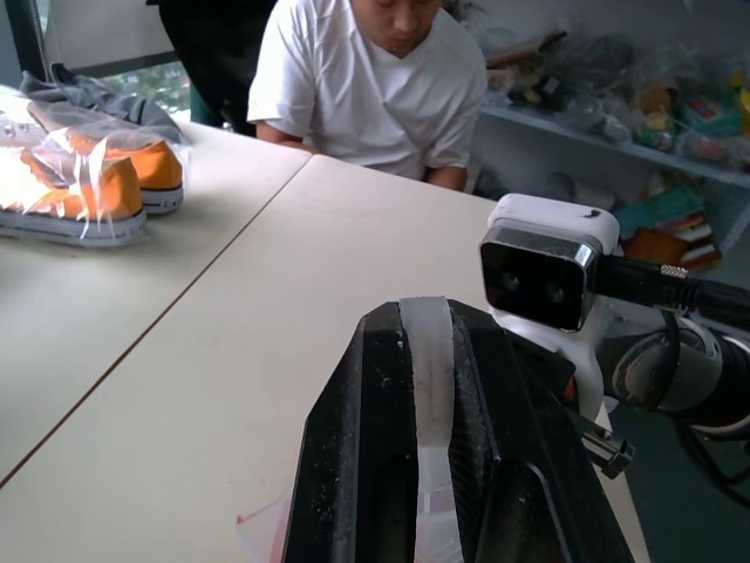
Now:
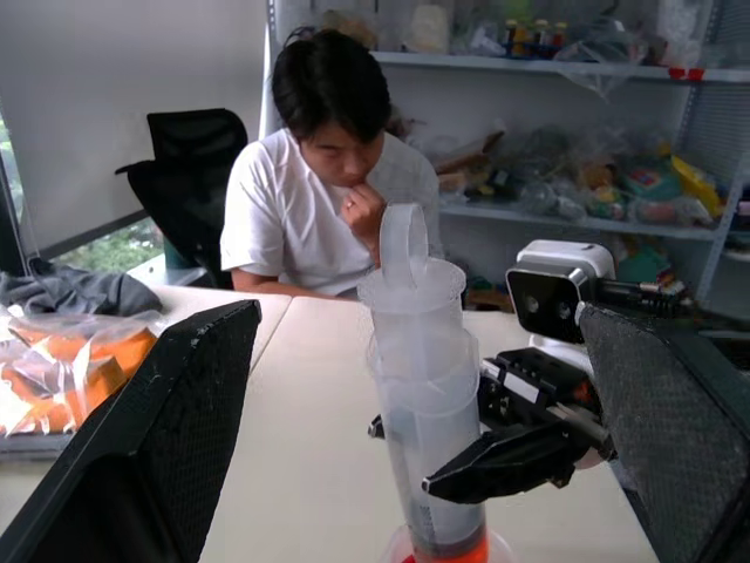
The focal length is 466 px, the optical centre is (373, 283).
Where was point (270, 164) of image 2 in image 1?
[313, 13]
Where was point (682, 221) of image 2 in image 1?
[731, 163]
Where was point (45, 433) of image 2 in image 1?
[59, 217]
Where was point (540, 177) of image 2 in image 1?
[593, 91]
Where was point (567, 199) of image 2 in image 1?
[615, 119]
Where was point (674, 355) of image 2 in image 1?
on the gripper
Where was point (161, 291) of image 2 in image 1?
[182, 124]
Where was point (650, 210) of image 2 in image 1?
[701, 146]
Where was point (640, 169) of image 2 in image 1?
[703, 99]
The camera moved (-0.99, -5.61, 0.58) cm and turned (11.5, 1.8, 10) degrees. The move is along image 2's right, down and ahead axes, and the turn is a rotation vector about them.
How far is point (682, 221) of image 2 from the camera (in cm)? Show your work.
Same point in image 1: (731, 163)
Lens distortion: too large to triangulate
Depth by eye ≈ 148.0 cm
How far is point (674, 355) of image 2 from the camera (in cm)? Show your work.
Same point in image 1: it moves with the camera, so can't triangulate
Depth by eye ≈ 7.0 cm
